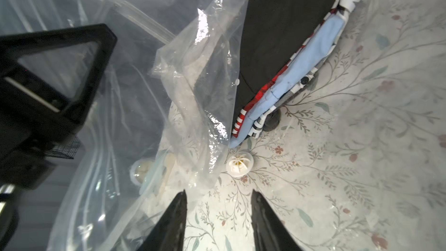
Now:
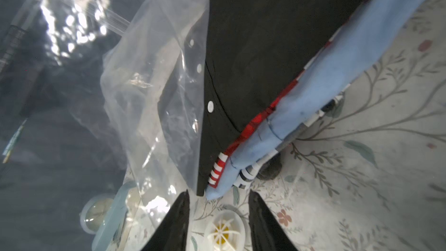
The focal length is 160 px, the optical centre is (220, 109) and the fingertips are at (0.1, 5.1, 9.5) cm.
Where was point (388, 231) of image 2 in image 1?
[330, 143]
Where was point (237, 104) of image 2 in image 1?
[253, 79]
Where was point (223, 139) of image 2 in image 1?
[245, 99]
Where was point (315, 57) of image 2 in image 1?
[296, 53]
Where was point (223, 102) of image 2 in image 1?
[245, 78]
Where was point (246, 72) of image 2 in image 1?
[259, 61]
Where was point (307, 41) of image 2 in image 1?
[292, 45]
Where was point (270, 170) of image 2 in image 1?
[272, 122]
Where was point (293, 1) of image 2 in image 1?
[286, 23]
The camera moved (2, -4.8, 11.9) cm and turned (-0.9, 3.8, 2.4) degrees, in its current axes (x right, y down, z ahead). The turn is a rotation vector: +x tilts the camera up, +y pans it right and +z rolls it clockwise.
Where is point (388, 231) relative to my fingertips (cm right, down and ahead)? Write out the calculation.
In image 1: (330, 143)
Lens distortion: small
Corrected for the turn = (330, 143) rotated by (0.9, -3.8, -2.4) degrees = (316, 135)
Shift in y = 135 - 231 = -96 px
Pixels from centre = 135 - 109 = 26 px
Depth = (focal length × move down - pixels from centre × move ahead) / shift = (160 × (-4.8) - 26 × 11.9) / (-96) = (-768 - 309.4) / (-96) = -1077.4 / (-96) = 11.2 cm
Right of the camera ≈ 11.8 cm
Down from the camera ≈ 8.0 cm
From the fingertips = (right, down, depth) - fingertips = (11.8, 8.0, 11.2) - (0.1, 5.1, 9.5) = (11.7, 2.9, 1.7) cm
Between the fingers? no
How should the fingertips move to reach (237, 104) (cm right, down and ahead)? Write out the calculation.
In image 1: (253, 79)
Lens distortion: small, but non-square pixels can throw off triangulation
Estimated depth ≈ 15.4 cm
Right of the camera = (x - centre x) × depth / focal length = (237 - 220) × 15.4 / 160 = 1.6 cm
Down from the camera = (y - centre y) × depth / focal length = (104 - 109) × 15.4 / 160 = -0.5 cm
From the fingertips = (right, down, depth) - fingertips = (1.6, -0.5, 15.4) - (0.1, 5.1, 9.5) = (1.5, -5.6, 5.9) cm
Between the fingers? no
